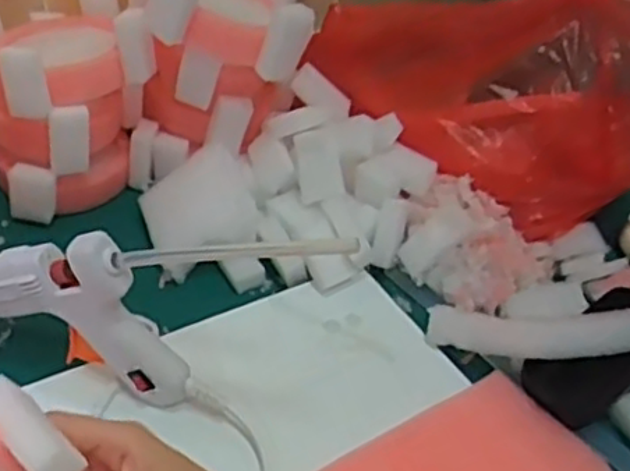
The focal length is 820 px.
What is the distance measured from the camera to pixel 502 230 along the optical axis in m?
0.544

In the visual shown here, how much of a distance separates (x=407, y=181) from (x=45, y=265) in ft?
0.870

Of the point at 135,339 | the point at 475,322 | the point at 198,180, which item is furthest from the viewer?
the point at 198,180

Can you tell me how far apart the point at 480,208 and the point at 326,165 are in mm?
109

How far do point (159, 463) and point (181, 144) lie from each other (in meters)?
0.292

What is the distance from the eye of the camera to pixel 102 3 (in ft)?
1.966

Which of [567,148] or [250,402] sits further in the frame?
[567,148]

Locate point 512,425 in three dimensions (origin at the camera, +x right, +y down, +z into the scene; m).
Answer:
(0.112, 0.109, 0.472)

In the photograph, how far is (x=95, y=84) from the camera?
0.541m

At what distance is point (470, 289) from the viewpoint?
0.546 meters

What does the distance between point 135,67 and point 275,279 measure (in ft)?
0.561

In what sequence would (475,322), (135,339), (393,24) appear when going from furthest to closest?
1. (393,24)
2. (475,322)
3. (135,339)

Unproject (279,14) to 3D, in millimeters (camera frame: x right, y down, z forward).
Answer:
(-23, -142, 530)

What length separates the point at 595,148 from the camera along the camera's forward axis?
0.572m

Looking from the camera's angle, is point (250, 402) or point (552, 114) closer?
point (250, 402)

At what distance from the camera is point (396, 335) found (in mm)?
527

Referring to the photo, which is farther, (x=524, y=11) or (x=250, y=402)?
(x=524, y=11)

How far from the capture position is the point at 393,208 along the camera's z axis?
56.6 centimetres

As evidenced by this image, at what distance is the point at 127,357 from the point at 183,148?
210mm

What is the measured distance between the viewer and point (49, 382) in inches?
18.32

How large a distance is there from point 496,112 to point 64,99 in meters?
0.299

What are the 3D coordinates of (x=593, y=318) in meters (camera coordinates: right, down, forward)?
(0.170, 0.051, 0.511)

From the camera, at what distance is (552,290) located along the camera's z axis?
22.68 inches
